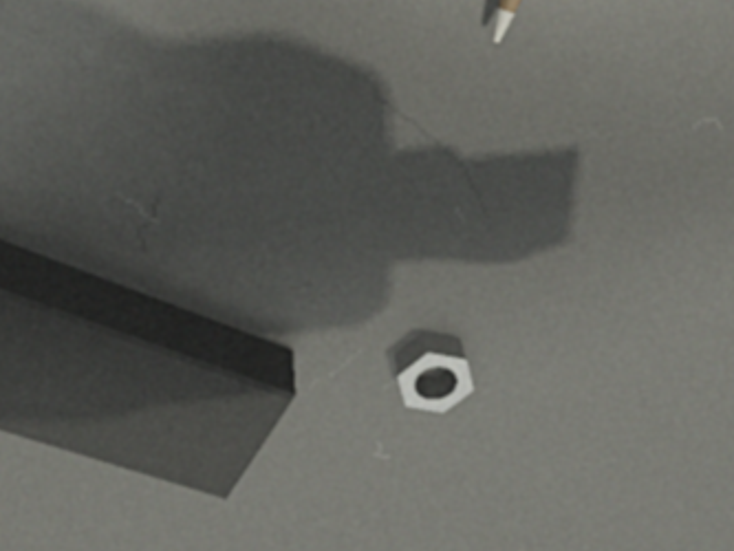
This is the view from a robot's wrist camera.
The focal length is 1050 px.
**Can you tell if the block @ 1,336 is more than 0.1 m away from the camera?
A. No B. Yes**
B

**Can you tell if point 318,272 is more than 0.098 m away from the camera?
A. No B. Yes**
B

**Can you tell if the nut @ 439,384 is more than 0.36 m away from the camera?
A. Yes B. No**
B

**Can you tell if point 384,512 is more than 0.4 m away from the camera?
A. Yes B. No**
B

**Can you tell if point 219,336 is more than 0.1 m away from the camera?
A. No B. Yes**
B

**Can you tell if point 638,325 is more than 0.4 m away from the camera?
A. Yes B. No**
B

